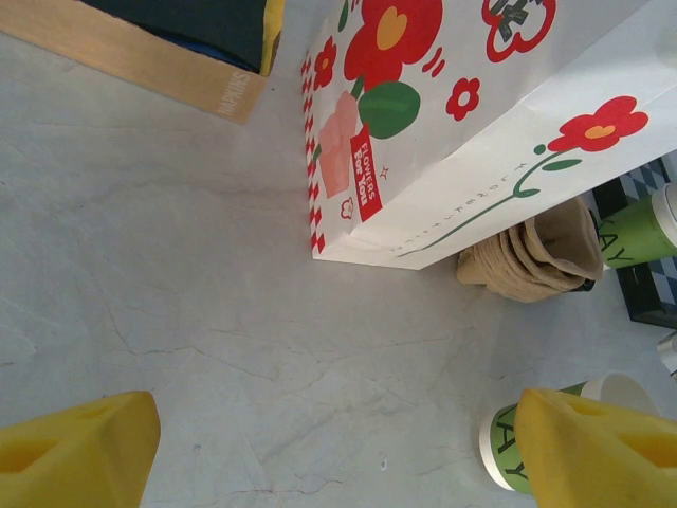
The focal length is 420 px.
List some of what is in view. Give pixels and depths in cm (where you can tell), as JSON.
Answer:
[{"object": "cup", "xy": [509, 445]}, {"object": "white paper bag", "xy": [476, 116], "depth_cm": 19.8}]

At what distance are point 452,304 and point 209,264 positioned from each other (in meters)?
0.230

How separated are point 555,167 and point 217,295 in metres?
0.224

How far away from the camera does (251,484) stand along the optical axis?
25.4 cm

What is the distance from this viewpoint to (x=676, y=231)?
0.467 meters

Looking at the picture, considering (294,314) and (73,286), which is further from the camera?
(294,314)

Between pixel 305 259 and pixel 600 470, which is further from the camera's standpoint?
pixel 305 259

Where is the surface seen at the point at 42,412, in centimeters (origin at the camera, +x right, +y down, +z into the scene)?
(-15.3, 8.3, 21.6)

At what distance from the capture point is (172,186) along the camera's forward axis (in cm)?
29.7

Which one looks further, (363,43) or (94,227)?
(363,43)

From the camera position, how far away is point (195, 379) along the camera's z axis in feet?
0.851

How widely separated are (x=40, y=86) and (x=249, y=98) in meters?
0.138

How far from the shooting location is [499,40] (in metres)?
0.189

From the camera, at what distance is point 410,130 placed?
240 mm

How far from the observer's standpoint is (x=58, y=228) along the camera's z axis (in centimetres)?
25.0

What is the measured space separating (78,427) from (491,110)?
0.633 ft

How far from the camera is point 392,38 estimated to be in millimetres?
266

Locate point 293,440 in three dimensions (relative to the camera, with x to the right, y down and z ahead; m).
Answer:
(-0.026, 0.124, 0.276)
